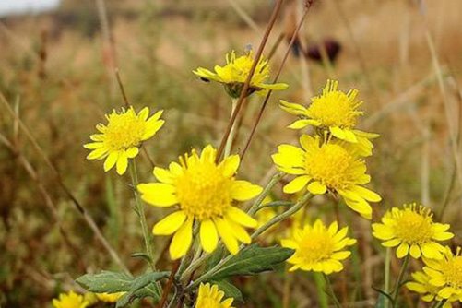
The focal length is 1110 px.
Work out how far the yellow flower at pixel (201, 201) is from the camera's viewpoint.
A. 50 mm B. 94 mm C. 177 mm D. 332 mm
D
Work out how far the yellow flower center at pixel (204, 190) is from the camera's viewpoint.
A. 333 mm B. 224 mm
A
Work out how far the thin brown twig at pixel (276, 79) is from the camera's viewpoint.
A. 415 mm B. 793 mm
A
